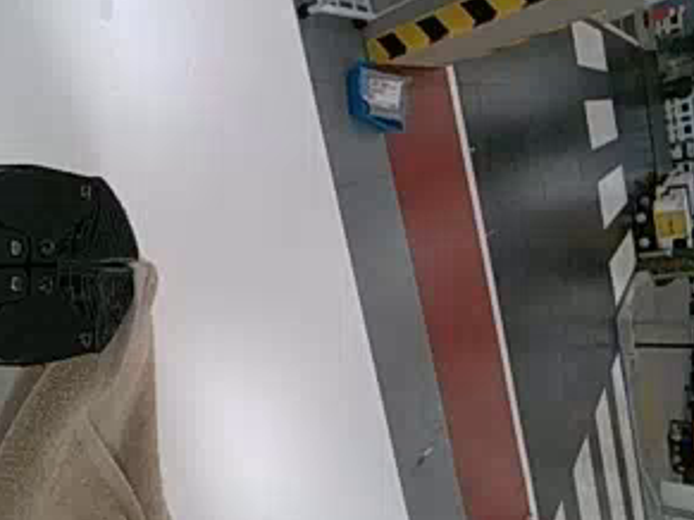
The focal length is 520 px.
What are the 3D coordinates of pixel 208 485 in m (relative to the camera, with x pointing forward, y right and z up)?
(0.420, -0.116, -0.188)

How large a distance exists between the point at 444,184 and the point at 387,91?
789mm

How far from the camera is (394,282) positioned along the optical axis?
2.25 m

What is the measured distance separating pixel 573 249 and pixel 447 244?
2695 millimetres

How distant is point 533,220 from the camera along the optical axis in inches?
156.24

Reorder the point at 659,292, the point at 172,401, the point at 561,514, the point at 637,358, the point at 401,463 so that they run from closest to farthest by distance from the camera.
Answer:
the point at 172,401 < the point at 401,463 < the point at 561,514 < the point at 637,358 < the point at 659,292

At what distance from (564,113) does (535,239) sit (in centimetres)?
184.9

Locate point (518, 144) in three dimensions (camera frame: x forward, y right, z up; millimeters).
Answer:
(3861, 1243, 844)

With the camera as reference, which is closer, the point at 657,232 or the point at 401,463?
the point at 401,463

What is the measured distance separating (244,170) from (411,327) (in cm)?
191.9

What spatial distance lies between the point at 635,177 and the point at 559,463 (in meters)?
6.37

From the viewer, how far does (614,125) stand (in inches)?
294.63

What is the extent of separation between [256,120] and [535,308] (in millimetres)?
3656

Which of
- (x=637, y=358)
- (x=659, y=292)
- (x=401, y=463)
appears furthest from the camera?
(x=659, y=292)

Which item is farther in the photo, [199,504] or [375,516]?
[375,516]

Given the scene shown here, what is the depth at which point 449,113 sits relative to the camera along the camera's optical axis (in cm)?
290.9

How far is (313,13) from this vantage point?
6.149 feet

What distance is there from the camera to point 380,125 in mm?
2168

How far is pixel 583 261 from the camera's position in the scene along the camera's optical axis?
16.945ft

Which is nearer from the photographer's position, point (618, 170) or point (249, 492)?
point (249, 492)

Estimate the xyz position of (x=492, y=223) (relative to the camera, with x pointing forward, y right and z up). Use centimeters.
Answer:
(329.0, 89.9, 23.1)

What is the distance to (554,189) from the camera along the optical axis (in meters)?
4.56

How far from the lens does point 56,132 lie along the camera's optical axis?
1.132 ft
